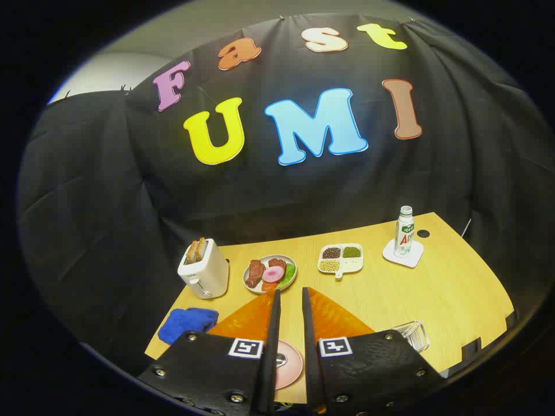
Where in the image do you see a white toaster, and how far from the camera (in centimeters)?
(202, 268), 50.4 centimeters

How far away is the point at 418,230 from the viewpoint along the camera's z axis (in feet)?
1.982

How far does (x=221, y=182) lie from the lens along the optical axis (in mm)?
764

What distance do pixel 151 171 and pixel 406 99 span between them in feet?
4.052

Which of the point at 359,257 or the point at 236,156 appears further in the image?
the point at 236,156

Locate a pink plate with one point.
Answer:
(292, 364)

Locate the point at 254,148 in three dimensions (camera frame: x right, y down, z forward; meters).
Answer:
(-0.092, -0.264, 0.683)

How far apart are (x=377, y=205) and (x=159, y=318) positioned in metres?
1.302

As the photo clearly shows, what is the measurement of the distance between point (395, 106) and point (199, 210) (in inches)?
39.86

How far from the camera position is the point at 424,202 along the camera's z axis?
67.5cm

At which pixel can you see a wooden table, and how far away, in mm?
(439, 289), 322 mm

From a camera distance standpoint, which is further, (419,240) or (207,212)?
(207,212)

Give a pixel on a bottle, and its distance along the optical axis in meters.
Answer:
[403,231], 0.477 meters

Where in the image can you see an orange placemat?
[335,318]

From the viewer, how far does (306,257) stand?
688mm

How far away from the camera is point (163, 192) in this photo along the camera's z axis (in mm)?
820

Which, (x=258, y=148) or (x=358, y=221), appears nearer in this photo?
(x=258, y=148)

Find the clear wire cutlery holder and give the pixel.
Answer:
[413,335]

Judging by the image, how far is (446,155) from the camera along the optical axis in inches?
21.64

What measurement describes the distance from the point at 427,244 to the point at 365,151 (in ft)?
1.577

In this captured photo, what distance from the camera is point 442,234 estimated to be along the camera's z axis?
0.516 meters

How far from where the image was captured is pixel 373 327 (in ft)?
1.059

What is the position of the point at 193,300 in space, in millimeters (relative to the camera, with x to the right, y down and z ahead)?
(-323, 392, 561)
